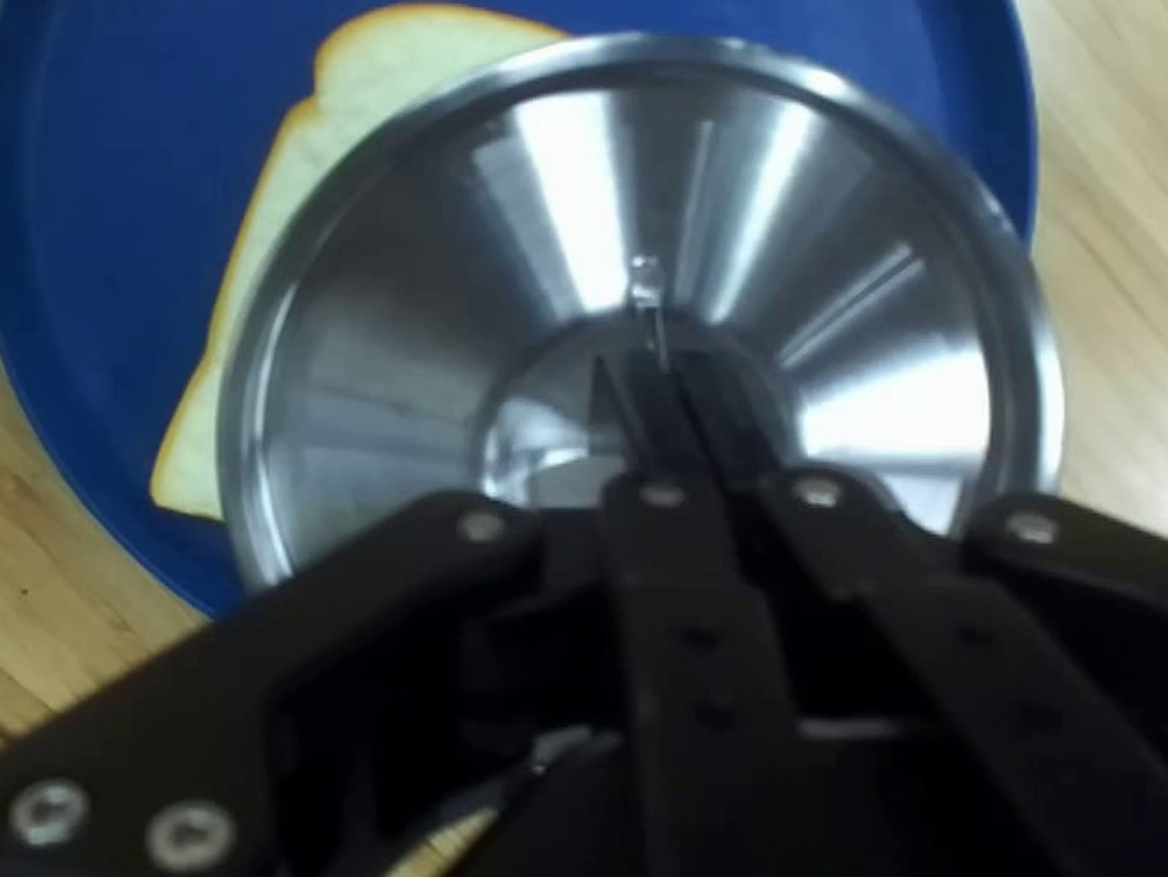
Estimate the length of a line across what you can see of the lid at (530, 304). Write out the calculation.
True span ≈ 11.1 cm
Opposite edges: (228, 330), (1028, 262)
Span in the image = √((1028 - 228)² + (330 - 262)²) = 803 px
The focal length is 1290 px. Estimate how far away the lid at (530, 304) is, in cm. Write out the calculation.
Distance from the camera = focal length × true span / span in the image = 1290 × 11.1 / 803 = 17.8 cm
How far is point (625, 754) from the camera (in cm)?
8.8
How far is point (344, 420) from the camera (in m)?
0.182
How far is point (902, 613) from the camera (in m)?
0.100
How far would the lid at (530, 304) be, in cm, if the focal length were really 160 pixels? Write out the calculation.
Distance from the camera = focal length × true span / span in the image = 160 × 11.1 / 803 = 2.2 cm
